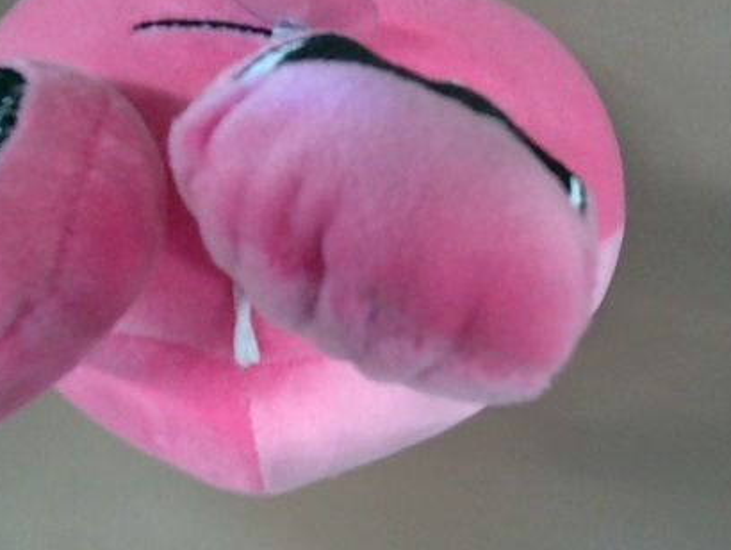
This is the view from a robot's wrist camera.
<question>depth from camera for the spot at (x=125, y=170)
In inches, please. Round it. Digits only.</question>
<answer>4</answer>
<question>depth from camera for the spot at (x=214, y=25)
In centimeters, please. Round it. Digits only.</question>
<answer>13</answer>
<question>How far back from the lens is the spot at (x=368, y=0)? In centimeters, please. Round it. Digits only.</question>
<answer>14</answer>
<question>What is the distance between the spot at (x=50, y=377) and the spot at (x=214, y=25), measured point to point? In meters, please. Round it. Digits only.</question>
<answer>0.07</answer>
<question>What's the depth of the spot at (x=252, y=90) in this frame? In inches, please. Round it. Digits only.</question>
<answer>3</answer>
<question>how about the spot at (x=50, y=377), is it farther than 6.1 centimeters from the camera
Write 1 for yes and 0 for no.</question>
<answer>1</answer>
